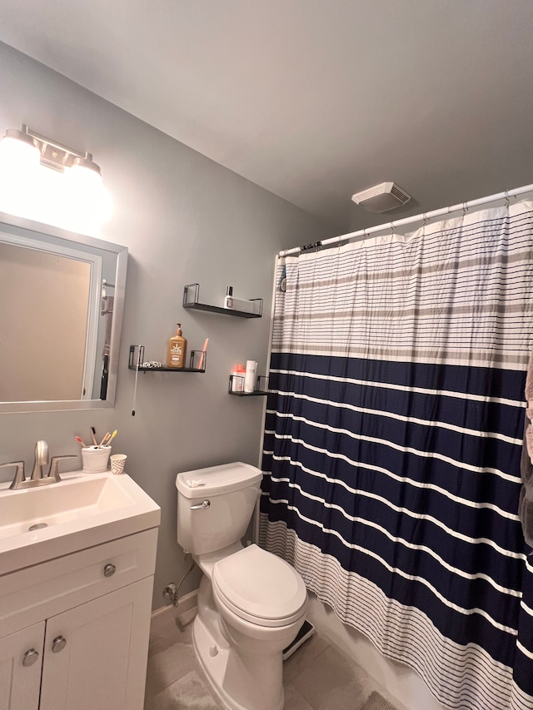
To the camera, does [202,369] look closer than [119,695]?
No

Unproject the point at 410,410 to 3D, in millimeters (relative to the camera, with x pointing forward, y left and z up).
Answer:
(1402, -628, -242)

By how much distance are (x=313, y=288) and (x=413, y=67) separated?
3.27 ft

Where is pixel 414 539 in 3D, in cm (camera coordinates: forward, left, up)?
(134, -61, -77)

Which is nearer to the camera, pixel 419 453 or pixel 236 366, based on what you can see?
pixel 419 453

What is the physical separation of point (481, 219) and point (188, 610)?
2.36 metres

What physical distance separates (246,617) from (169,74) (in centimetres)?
212

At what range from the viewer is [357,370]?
5.32ft

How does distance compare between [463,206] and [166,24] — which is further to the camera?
[463,206]

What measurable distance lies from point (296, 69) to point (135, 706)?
2.36 meters

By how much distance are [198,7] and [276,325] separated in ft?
4.67

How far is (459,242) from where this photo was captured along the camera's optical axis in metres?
1.30

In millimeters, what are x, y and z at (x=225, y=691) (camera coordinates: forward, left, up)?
(1346, 172, -1402)

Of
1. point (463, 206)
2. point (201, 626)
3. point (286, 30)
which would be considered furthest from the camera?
point (201, 626)

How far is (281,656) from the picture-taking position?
140cm

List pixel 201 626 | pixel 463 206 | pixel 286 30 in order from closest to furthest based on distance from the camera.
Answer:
1. pixel 286 30
2. pixel 463 206
3. pixel 201 626

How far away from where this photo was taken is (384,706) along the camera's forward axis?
1401mm

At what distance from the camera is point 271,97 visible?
1326mm

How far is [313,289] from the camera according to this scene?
1.88 metres

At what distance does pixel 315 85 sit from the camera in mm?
1251

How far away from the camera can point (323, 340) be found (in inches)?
71.2

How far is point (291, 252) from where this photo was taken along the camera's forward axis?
6.56 feet

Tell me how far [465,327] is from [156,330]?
4.50 feet
